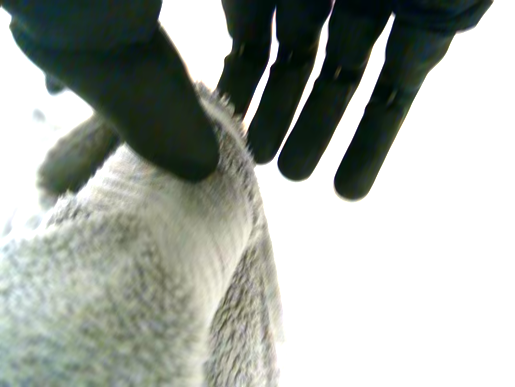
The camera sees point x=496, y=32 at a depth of 23.3 inches.
